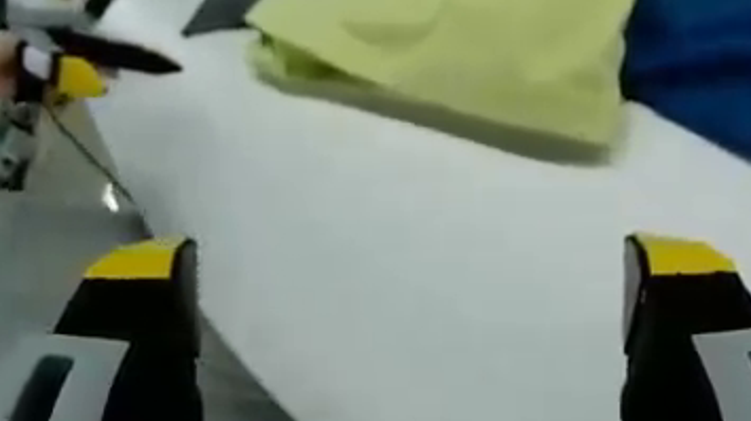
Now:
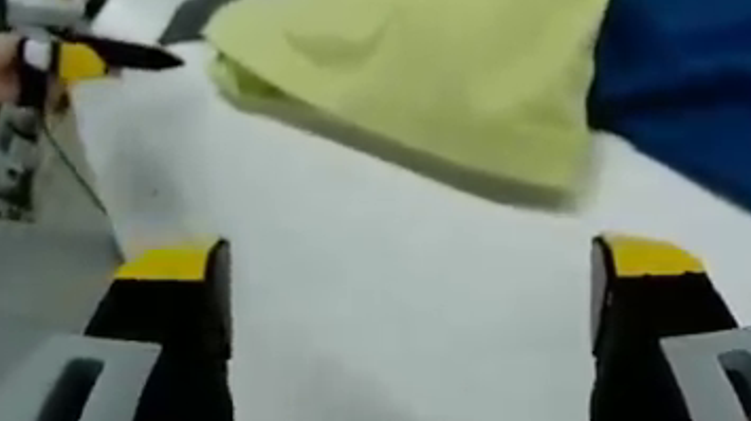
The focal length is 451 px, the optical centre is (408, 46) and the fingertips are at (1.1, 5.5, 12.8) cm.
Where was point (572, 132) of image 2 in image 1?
[609, 101]
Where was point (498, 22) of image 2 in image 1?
[542, 9]
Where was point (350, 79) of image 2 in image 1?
[405, 58]
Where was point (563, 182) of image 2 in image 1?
[602, 140]
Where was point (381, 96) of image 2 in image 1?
[437, 71]
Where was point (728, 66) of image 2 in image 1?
[740, 50]
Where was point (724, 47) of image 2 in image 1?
[735, 35]
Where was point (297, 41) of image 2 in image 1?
[352, 26]
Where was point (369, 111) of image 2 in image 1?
[425, 85]
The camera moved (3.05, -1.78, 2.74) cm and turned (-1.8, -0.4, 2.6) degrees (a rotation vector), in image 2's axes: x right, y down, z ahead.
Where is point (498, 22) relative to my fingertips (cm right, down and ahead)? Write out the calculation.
Same point in image 1: (542, 9)
Lens distortion: too large to triangulate
Estimated depth ≈ 18.7 cm
Right of the camera = (x - centre x) · depth / focal length = (498 - 408) · 18.7 / 451 = 3.7 cm
Down from the camera = (y - centre y) · depth / focal length = (22 - 46) · 18.7 / 451 = -1.0 cm
Offset = (right, down, depth) - fingertips = (3.7, -1.0, 18.7) - (1.1, 5.5, 12.8) = (2.6, -6.5, 5.9) cm
If I closed now, would that point be between the fingertips? no
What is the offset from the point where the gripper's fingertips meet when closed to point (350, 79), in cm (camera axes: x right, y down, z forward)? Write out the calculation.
Same point in image 1: (405, 58)
Lens distortion: small
With the camera's turn undone = (405, 58) rotated by (1.8, 0.4, -2.6) degrees = (408, 44)
Disparity in x = 408 - 350 = 58 px
Pixels from centre = 408 - 408 = 0 px
Depth = (focal length · move right - pixels from centre · move ahead) / disparity = (451 · 3.05 - 0 · 2.74) / 58 = (1375.55 - 0) / 58 = 1375.55 / 58 = 23.7 cm
Right of the camera = (x - centre x) · depth / focal length = (350 - 408) · 23.7 / 451 = -3.0 cm
Down from the camera = (y - centre y) · depth / focal length = (79 - 46) · 23.7 / 451 = 1.7 cm
Offset = (right, down, depth) - fingertips = (-3.0, 1.7, 23.7) - (1.1, 5.5, 12.8) = (-4.1, -3.8, 10.9) cm
If I closed now, would that point be between the fingertips? no
